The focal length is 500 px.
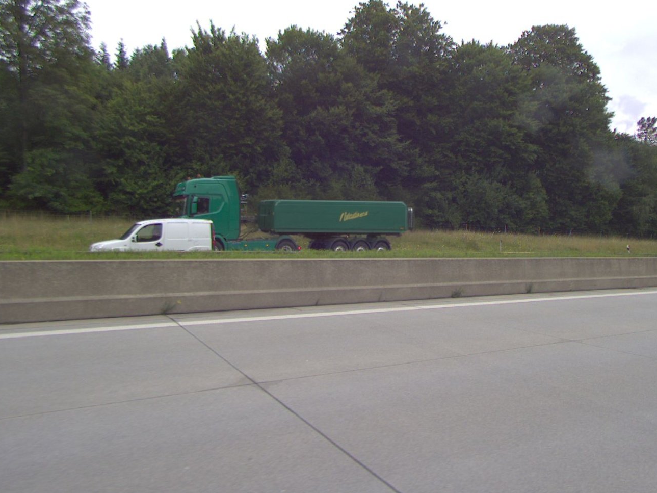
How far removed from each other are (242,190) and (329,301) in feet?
45.2

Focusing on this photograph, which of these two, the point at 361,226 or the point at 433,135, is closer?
the point at 361,226

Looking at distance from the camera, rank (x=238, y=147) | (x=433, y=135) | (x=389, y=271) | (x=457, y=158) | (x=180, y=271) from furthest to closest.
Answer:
(x=433, y=135) > (x=457, y=158) > (x=238, y=147) > (x=389, y=271) > (x=180, y=271)

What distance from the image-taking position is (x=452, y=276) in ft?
43.0

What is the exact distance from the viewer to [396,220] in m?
27.7

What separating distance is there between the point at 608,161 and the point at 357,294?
64.5 metres

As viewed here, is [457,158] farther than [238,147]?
Yes

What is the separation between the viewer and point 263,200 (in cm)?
2372

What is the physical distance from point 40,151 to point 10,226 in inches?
602

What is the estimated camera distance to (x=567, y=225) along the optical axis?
6308 cm

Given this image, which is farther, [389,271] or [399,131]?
[399,131]

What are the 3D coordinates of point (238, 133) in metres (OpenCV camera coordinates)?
(-8.15, -9.91, 46.03)

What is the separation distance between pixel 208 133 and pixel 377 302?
37.7 metres

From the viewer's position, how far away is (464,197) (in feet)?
185

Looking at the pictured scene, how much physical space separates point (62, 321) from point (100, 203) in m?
38.3

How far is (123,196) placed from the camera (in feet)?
140

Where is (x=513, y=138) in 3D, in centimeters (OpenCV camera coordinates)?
(2095, -1167, 5573)

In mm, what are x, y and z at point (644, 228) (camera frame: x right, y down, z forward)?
(46817, -2514, 72499)

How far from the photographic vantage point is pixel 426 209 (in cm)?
5428

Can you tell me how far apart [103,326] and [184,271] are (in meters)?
2.16

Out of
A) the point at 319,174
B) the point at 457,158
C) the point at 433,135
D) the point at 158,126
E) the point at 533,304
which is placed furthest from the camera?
the point at 433,135

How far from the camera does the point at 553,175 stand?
210ft

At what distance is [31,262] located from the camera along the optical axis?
8.68 meters
